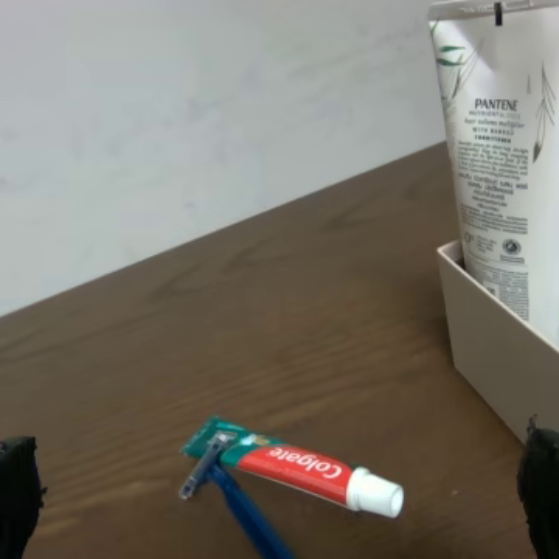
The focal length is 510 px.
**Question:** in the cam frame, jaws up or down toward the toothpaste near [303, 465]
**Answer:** down

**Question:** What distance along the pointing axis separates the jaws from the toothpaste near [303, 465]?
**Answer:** 13 centimetres

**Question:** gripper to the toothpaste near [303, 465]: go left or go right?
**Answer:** right

